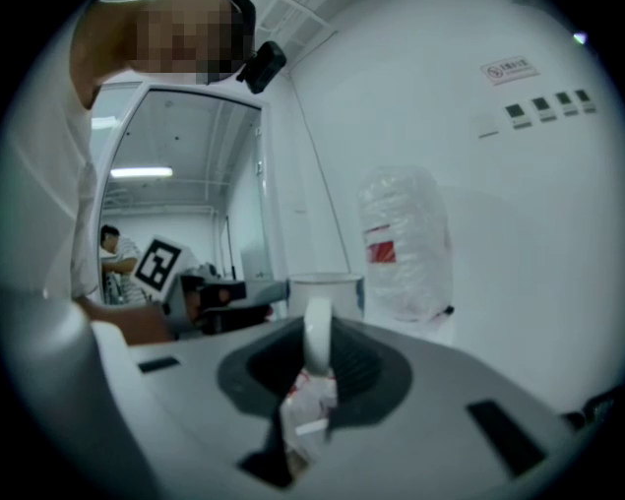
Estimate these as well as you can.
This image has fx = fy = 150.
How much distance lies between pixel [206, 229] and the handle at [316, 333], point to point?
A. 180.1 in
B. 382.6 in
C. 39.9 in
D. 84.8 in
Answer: A.
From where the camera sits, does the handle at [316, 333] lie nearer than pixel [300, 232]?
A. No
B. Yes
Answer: B.
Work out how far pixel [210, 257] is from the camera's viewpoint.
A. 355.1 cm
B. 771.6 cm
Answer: A.
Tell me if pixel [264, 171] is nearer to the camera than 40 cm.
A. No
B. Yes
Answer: A.
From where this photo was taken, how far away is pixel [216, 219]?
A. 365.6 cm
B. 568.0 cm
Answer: A.
